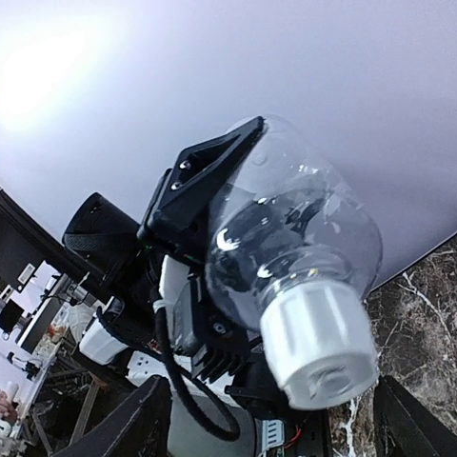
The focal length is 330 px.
What planar nudge makes the fingers point straight at the white cap at (321,354)?
a. right: 1 centimetre, then down: 3 centimetres b. right: 1 centimetre, then up: 3 centimetres
=> b.
Along the viewing direction, how far away is the white cap at (321,354)?
a. 3 centimetres b. 7 centimetres
=> b.
